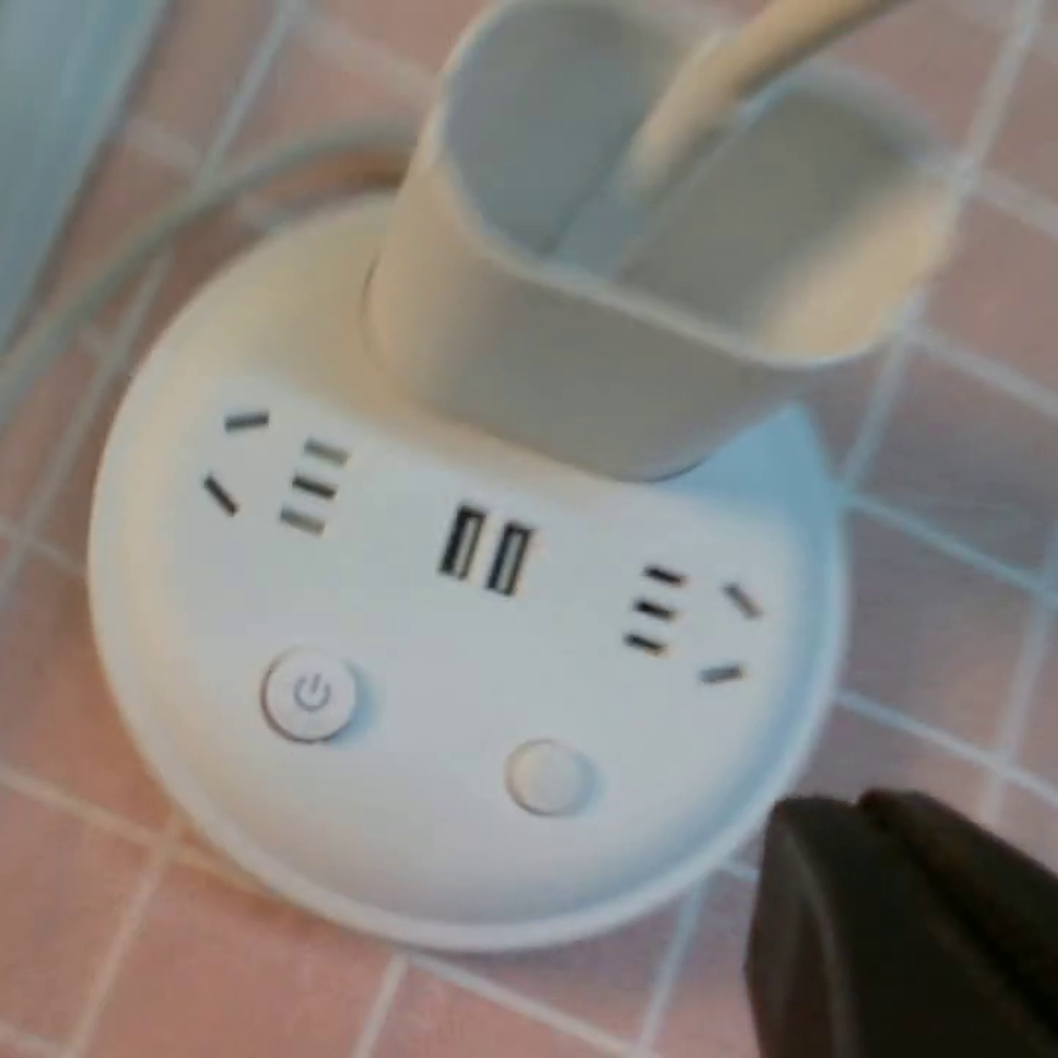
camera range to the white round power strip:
22 centimetres
